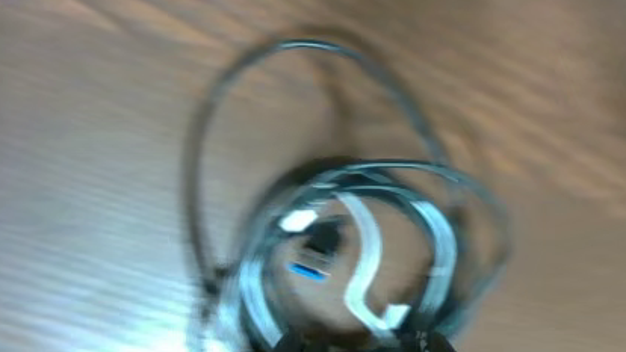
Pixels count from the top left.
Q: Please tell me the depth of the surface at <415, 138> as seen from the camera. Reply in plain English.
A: Its depth is about 30.5 cm.
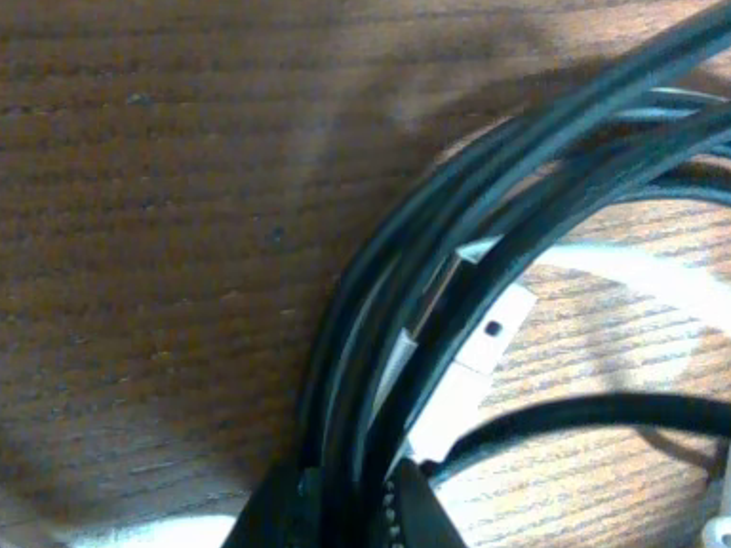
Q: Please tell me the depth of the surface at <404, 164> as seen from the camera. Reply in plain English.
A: Its depth is about 9.2 cm.
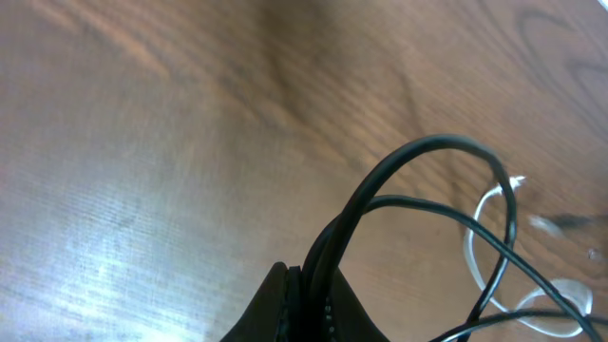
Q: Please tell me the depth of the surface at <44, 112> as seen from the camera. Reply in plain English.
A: Its depth is about 20.1 cm.
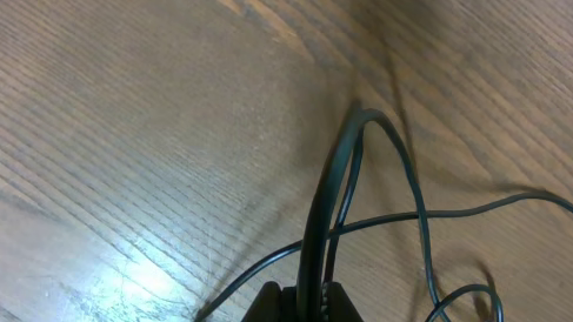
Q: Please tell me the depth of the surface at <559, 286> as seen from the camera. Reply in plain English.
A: Its depth is about 28.6 cm.
